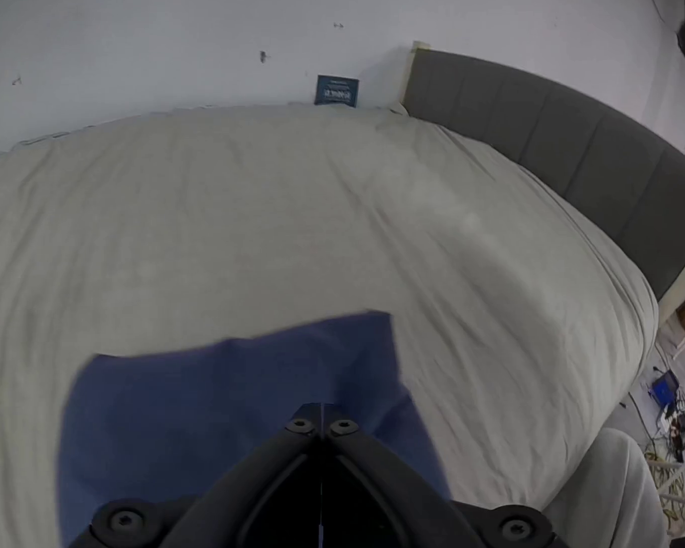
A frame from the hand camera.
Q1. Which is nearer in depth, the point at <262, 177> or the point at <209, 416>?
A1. It's the point at <209, 416>.

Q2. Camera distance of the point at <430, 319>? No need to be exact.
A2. Approximately 26 cm.

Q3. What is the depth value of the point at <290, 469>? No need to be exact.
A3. I'd estimate 7 cm.

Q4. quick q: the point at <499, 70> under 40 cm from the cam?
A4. Nope

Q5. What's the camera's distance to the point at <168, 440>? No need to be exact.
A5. 14 cm or so.

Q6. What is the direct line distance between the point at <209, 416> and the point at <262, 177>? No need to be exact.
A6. Roughly 33 cm in a straight line.

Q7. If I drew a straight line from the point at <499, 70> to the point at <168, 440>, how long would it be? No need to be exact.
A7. About 102 cm, straight-line.

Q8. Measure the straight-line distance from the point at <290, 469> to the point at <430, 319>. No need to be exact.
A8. Looks like 22 cm.

